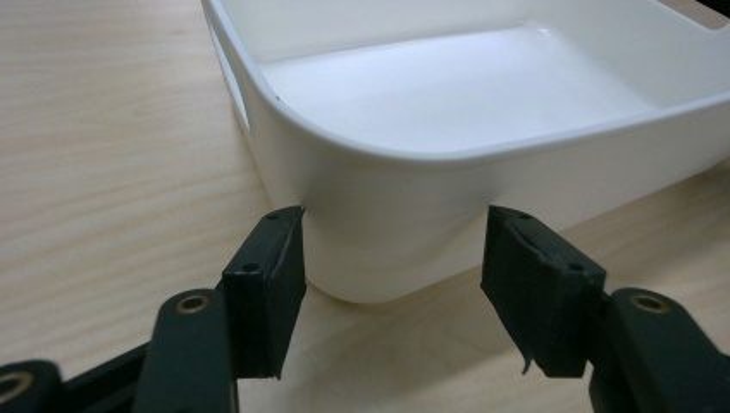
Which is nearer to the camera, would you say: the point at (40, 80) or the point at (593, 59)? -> point at (40, 80)
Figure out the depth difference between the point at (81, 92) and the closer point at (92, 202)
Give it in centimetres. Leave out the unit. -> 4.4
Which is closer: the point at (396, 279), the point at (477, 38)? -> point at (396, 279)
